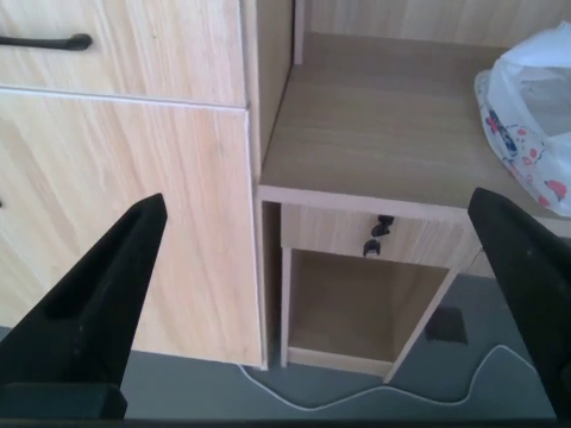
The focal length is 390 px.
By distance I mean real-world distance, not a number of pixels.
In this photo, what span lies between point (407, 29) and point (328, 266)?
0.58 metres

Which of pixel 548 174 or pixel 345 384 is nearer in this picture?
pixel 548 174

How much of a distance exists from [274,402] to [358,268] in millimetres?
396

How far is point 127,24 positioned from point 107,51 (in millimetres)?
39

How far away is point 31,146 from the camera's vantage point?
19.60 inches

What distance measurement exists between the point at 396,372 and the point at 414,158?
0.66m

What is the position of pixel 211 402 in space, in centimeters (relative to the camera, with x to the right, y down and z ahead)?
(-18.0, 45.9, 93.9)

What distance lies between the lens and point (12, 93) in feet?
1.47

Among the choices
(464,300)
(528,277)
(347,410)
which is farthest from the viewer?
(464,300)

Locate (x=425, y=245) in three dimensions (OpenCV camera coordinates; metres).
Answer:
(0.205, 0.048, 0.582)

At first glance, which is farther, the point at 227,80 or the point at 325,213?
the point at 325,213

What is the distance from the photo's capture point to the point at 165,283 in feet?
2.30

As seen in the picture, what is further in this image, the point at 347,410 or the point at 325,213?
the point at 347,410

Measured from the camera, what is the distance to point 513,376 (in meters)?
1.02

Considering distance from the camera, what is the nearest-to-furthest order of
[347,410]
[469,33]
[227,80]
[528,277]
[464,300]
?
[528,277] → [227,80] → [469,33] → [347,410] → [464,300]

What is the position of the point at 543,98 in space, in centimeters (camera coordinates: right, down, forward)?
(39.7, -17.9, 62.0)

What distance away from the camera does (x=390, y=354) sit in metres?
0.91

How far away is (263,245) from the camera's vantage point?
60.5 cm

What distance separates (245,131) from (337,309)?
633 mm

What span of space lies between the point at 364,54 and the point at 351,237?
384 millimetres

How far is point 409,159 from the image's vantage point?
22.44 inches

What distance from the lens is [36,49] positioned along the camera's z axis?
40.6 cm

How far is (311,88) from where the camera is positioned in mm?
672
